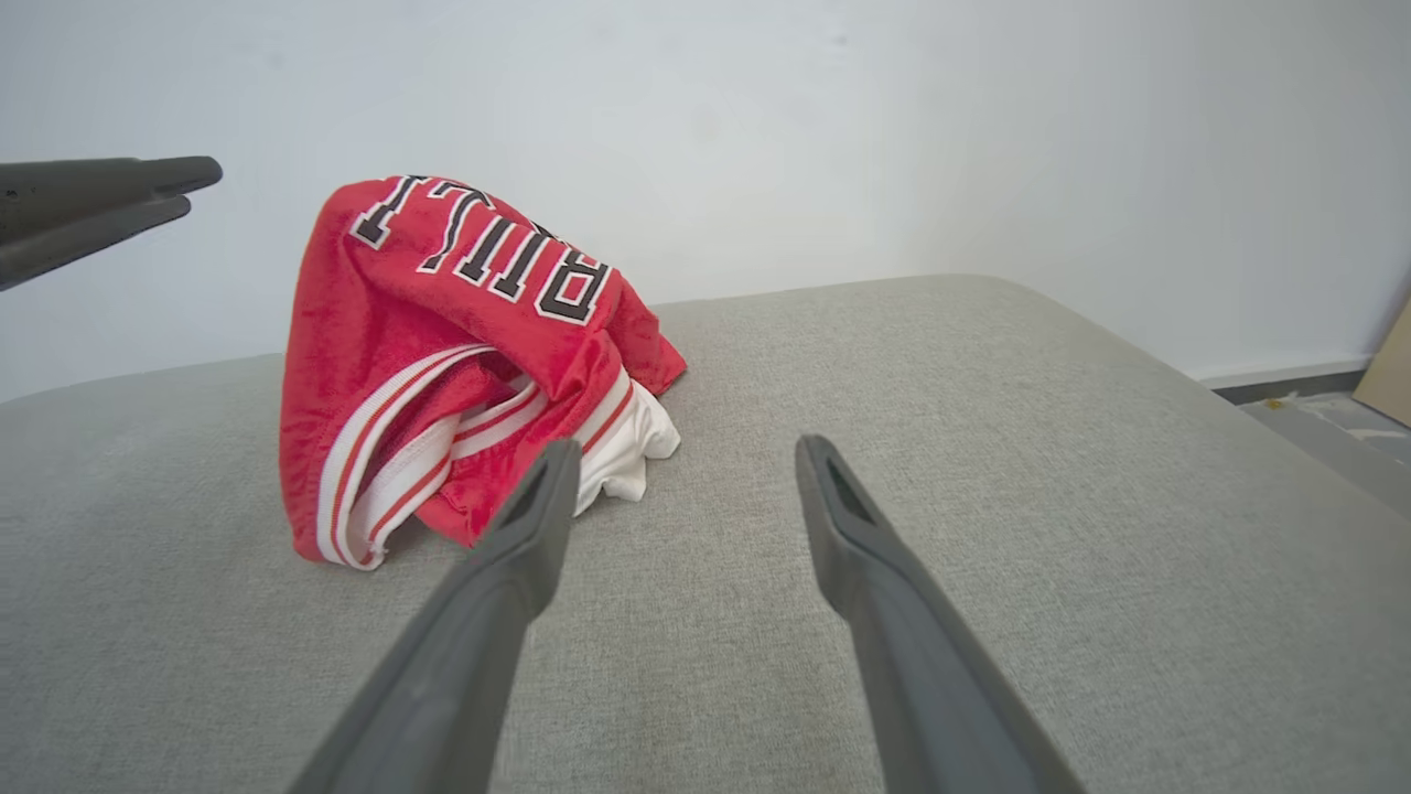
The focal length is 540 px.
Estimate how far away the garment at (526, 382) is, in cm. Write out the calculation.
True span ≈ 18.2 cm
Opposite edges: (285, 365), (663, 392)
Apparent span = sqrt((663 - 285)^2 + (392 - 365)^2) = 379 px
Depth = focal length * true span / apparent span = 540 * 18.2 / 379 = 25.9 cm
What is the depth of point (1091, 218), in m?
0.669
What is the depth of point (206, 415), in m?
0.360
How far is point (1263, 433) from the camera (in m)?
0.279
